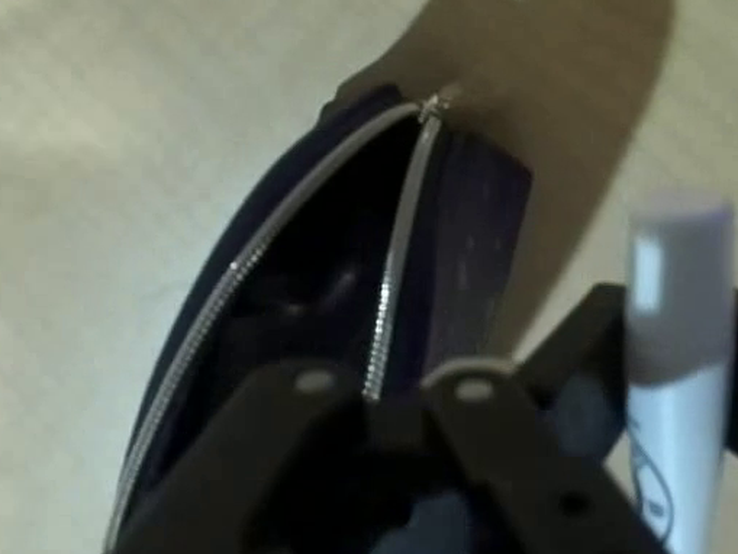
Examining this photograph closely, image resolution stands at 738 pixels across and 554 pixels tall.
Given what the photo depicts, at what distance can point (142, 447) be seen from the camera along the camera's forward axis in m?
0.204

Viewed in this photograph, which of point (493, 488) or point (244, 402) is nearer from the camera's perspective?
point (493, 488)

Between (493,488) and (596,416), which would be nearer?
(493,488)

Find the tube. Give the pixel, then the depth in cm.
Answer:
(680, 340), 15.1 cm

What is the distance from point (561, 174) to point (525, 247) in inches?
0.95

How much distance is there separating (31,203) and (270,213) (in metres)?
0.156

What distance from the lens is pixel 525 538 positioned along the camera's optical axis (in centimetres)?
9.2

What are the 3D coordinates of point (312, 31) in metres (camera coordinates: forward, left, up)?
(0.295, 0.015, 0.068)

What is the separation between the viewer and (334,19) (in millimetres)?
292

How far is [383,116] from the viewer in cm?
23.8

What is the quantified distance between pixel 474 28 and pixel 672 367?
154 millimetres

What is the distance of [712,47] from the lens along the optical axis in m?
0.268

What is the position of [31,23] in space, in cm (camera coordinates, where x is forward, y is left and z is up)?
(31.5, 9.7, 7.3)

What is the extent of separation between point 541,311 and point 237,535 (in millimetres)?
215

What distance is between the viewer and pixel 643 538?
92mm

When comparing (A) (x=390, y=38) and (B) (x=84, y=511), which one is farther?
(B) (x=84, y=511)

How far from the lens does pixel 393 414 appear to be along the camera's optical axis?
13.0 centimetres

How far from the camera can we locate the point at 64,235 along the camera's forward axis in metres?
0.337
